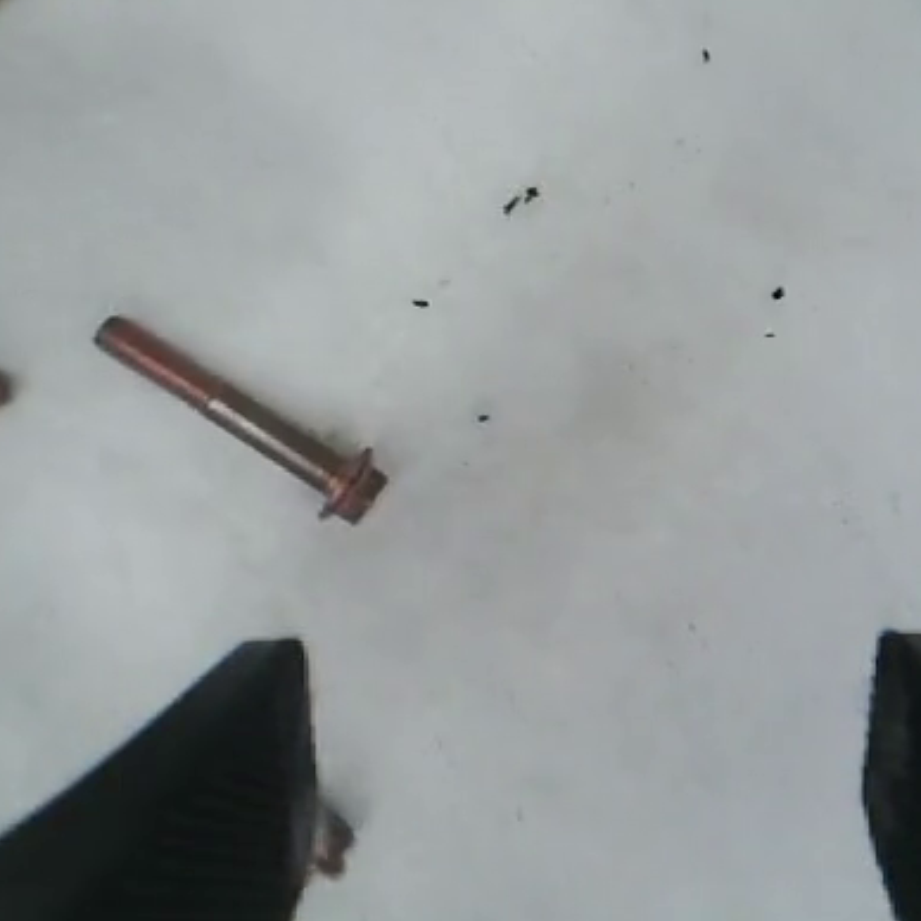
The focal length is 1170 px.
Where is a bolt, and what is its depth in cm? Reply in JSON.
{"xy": [243, 423], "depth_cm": 28.6}
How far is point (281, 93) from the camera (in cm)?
30.0
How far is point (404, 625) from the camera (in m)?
0.305
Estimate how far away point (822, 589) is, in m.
0.342
